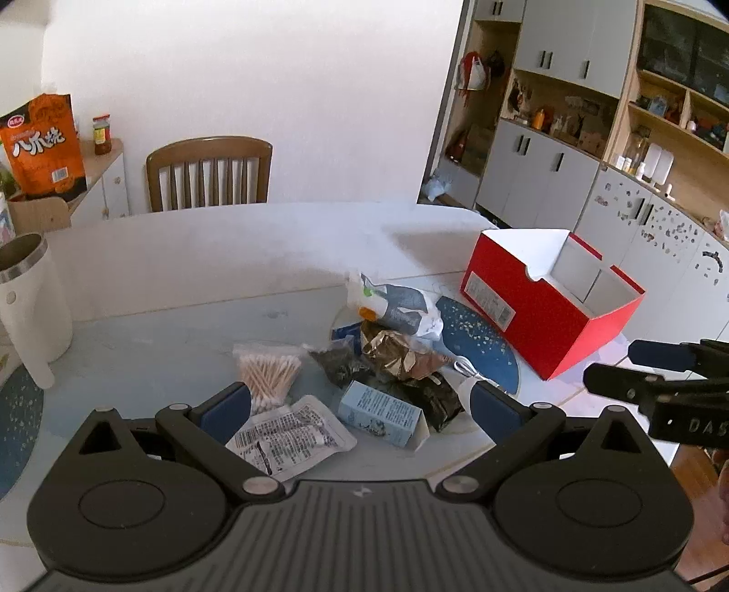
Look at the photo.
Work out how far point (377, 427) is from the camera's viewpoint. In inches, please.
11.3 in
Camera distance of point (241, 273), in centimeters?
49.4 cm
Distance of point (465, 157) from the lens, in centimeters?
221.2 cm
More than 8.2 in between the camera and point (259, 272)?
Yes
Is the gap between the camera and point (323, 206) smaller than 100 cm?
Yes
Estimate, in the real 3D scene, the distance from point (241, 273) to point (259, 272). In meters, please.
0.028 m
